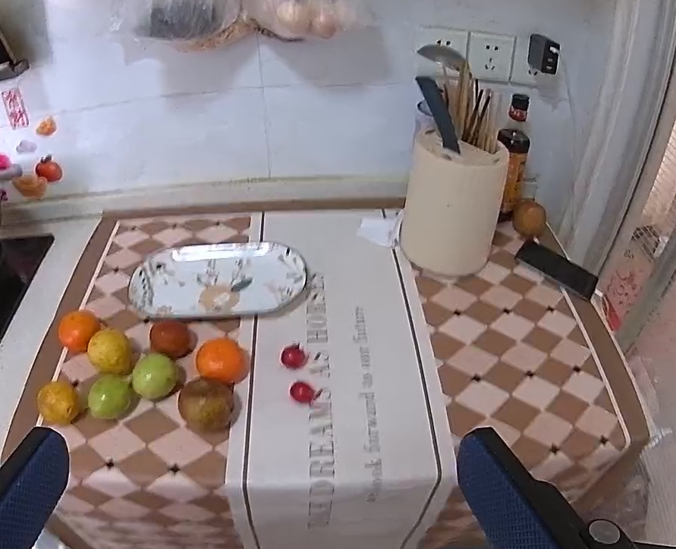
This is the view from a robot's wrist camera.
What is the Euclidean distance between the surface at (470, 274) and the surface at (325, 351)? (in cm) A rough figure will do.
About 29 centimeters
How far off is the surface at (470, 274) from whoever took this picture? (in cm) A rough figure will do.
About 76 centimeters
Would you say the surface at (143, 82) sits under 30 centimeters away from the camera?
No
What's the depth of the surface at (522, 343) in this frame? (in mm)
About 657 millimeters
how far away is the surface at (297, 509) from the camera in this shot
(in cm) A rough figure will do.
About 52 centimeters
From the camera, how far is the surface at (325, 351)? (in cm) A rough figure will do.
About 64 centimeters
